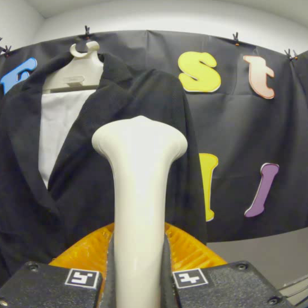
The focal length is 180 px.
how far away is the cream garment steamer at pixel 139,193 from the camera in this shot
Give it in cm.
11.6 cm.

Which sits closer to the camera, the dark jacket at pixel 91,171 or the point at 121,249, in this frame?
The point at 121,249, it seems.

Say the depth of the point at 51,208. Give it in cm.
It's roughly 22.5 cm from the lens.

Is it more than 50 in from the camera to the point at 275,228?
nope

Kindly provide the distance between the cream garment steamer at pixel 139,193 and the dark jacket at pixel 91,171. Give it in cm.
About 15.7 cm apart.

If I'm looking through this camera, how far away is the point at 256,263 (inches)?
It's 12.0 in away.

